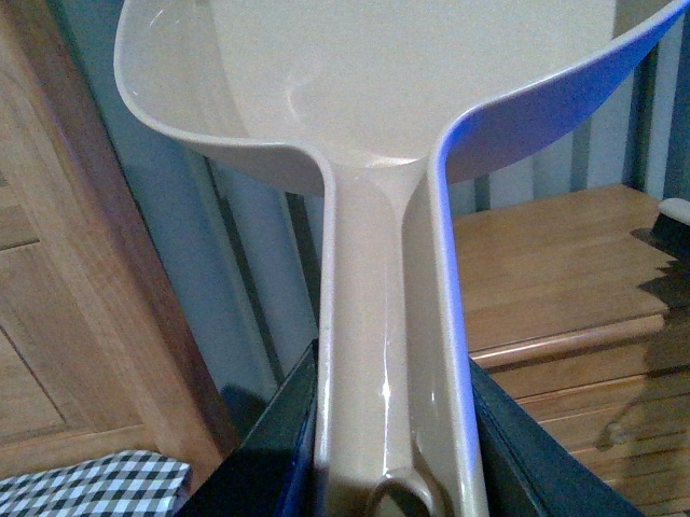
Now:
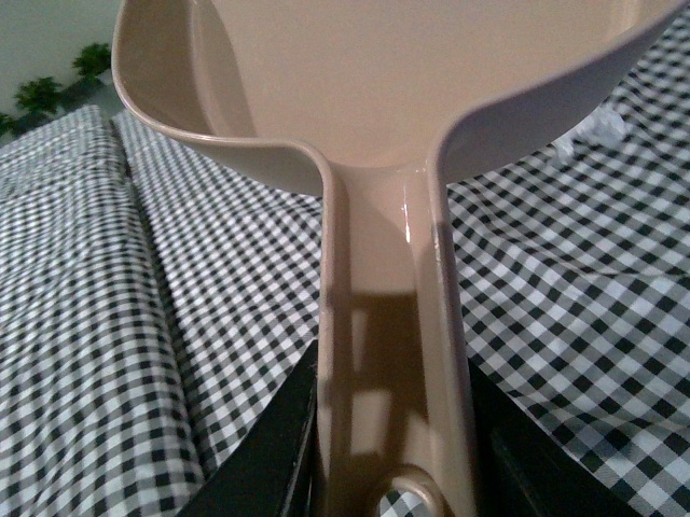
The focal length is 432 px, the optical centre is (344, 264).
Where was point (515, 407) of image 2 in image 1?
on the gripper
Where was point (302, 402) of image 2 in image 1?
on the gripper
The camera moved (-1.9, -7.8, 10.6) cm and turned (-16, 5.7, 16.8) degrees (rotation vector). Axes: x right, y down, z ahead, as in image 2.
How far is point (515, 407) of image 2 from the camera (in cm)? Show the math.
In image 1: it moves with the camera, so can't triangulate
Depth: about 7.6 cm
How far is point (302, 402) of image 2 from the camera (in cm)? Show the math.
In image 1: it moves with the camera, so can't triangulate
Depth: about 7.5 cm
